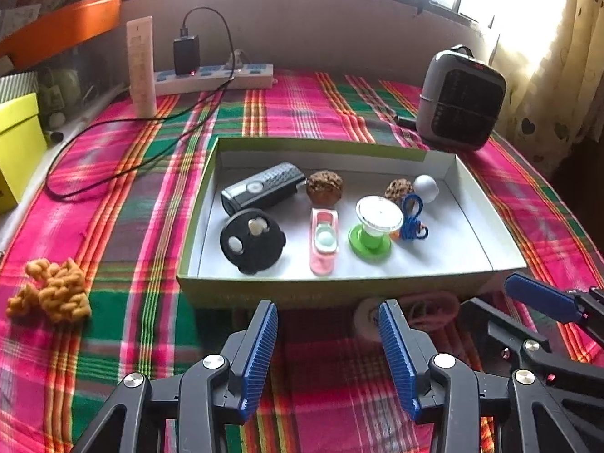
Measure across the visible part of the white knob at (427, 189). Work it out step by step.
Actual span ≈ 2.6 cm
Endpoints: (416, 177), (435, 198)
Span in pixels = sqrt((435 - 416)^2 + (198 - 177)^2) = 28 px
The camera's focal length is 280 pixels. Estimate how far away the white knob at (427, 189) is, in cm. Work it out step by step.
Distance = focal length * actual span / span in pixels = 280 * 2.6 / 28 = 26.0 cm
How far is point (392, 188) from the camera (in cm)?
22.9
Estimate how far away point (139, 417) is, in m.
0.05
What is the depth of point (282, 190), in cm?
21.2
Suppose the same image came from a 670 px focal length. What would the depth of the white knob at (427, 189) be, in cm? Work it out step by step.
Distance = focal length * actual span / span in pixels = 670 * 2.6 / 28 = 62.2 cm
